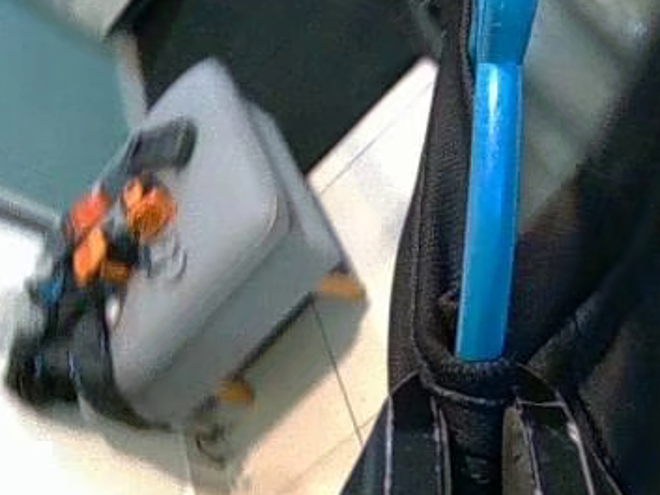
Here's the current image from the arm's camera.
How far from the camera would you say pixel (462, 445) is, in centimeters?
8.8 cm
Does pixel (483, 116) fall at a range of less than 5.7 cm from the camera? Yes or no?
no
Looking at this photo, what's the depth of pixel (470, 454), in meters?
0.087 m
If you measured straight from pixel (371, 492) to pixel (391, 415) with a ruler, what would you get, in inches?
0.5 in
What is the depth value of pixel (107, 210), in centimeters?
139.6 cm
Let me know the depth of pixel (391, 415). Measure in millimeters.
89 mm
